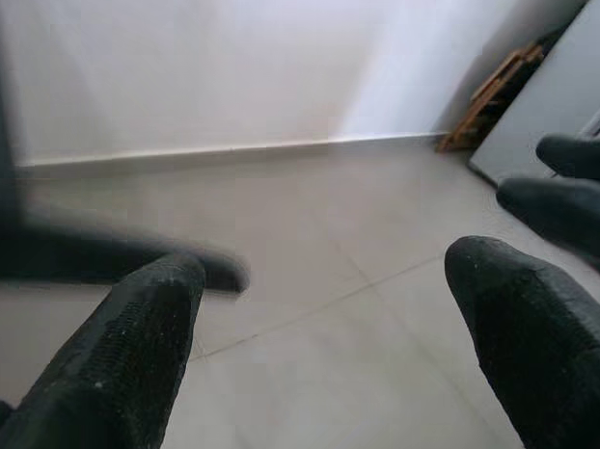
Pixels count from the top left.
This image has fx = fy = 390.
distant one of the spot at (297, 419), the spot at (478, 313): The spot at (297, 419)
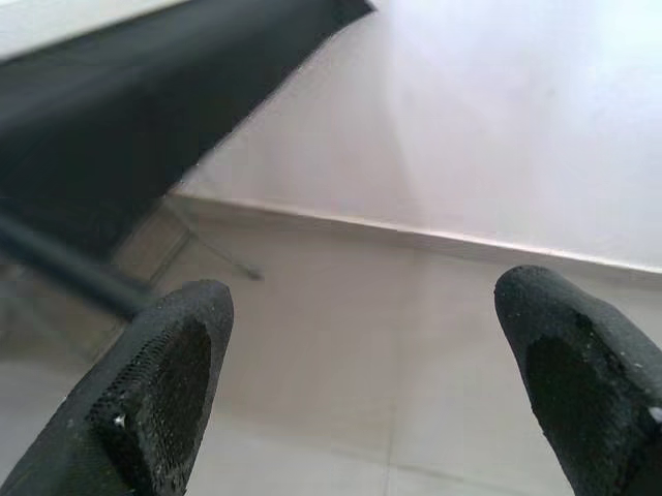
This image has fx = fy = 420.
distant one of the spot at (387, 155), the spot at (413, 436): The spot at (387, 155)
